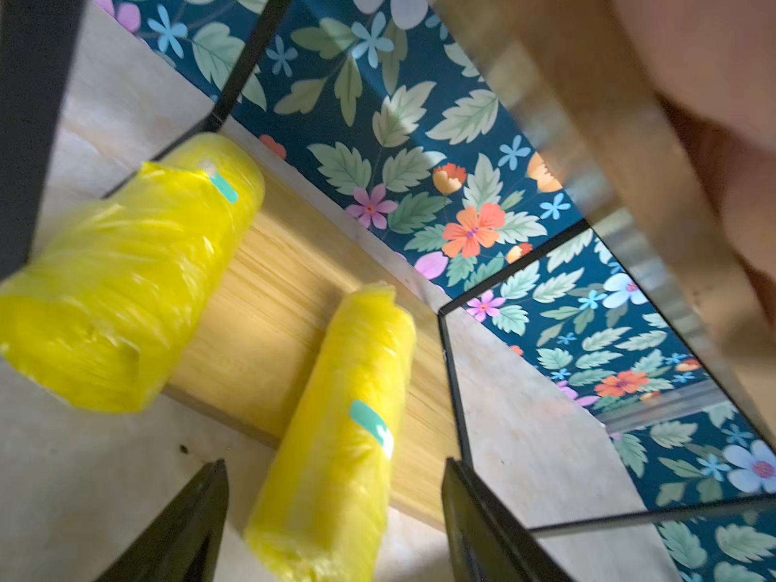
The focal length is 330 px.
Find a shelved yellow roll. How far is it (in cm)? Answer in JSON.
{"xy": [93, 318], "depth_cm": 8.9}
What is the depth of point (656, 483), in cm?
63.9
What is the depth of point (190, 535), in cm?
7.5
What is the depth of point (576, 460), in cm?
46.2
